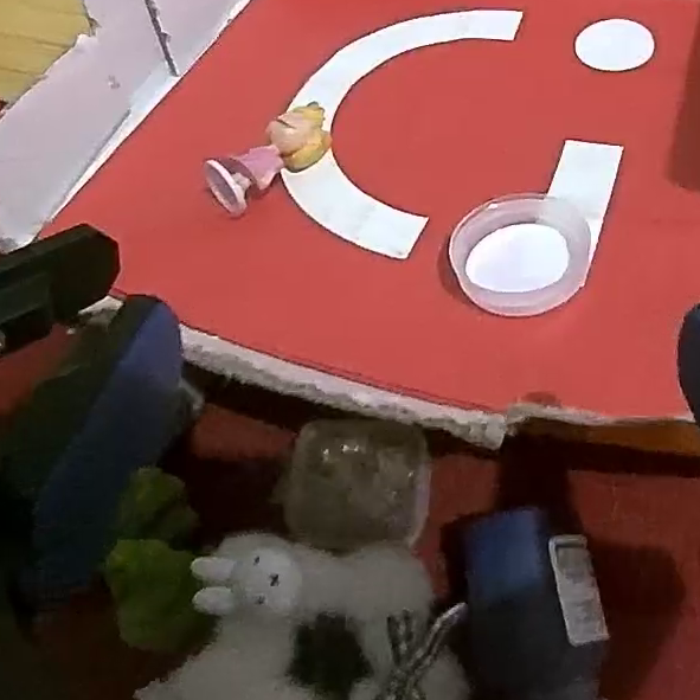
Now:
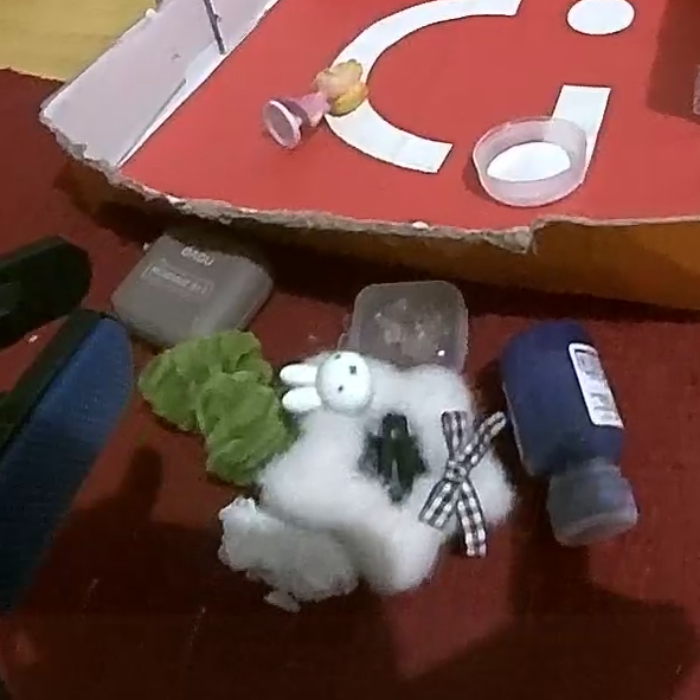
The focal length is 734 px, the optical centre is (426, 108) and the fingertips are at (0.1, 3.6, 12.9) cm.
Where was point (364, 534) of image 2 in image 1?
out of view
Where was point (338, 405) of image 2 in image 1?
[256, 615]
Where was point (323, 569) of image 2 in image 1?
out of view
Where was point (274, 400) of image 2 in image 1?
[186, 590]
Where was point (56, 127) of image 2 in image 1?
out of view
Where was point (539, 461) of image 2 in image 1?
[501, 676]
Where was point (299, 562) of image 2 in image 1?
out of view
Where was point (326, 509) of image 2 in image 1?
out of view
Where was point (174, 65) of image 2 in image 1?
[115, 95]
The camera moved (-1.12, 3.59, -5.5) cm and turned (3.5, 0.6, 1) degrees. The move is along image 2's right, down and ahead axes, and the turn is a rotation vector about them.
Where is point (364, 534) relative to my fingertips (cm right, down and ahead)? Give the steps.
Same point in image 1: out of view, so can't triangulate
Estimated depth ≈ 15.0 cm
Right of the camera ≈ -1.5 cm
Down from the camera ≈ 10.0 cm
From the fingertips = (right, down, depth) − fingertips = (-1.5, 10.0, 15.0) − (0.1, 3.6, 12.9) = (-1.6, 6.4, 2.1) cm
If I closed now, would that point be between the fingertips? no
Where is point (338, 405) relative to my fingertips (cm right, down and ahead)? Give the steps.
Same point in image 1: (256, 615)
Lens distortion: too large to triangulate
Estimated depth ≈ 16.3 cm
Right of the camera ≈ -2.1 cm
Down from the camera ≈ 7.0 cm
From the fingertips = (right, down, depth) − fingertips = (-2.1, 7.0, 16.3) − (0.1, 3.6, 12.9) = (-2.2, 3.4, 3.4) cm
If I closed now, would that point be between the fingertips? no
